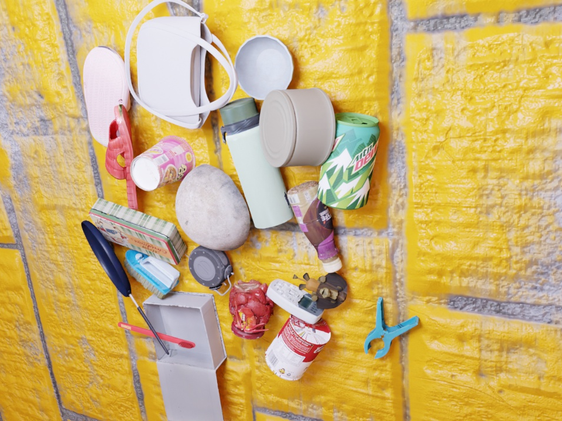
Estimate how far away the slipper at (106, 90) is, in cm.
109.4
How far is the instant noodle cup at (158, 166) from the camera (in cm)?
105.4
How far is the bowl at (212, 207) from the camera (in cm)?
102.7
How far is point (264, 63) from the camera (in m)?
0.892
